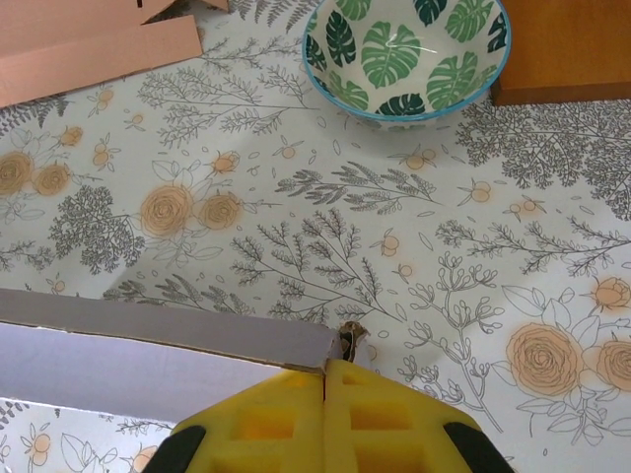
Is the paper box seen at (123, 359) found on the right side of the jaws from the camera's view? Write 1 for yes and 0 for no. 0
How far up or down in the gripper frame must the TCP shift to be aligned with the paper box seen at (123, 359)? (Unit: cm) up by 0.3
The leaf-patterned ceramic bowl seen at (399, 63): lateral and vertical shift needed to align the TCP? (Unit: cm) right by 6.0; up by 6.8
In this picture, how far from the camera is the paper box seen at (123, 359)? (Unit: cm) Digits only. 9.6
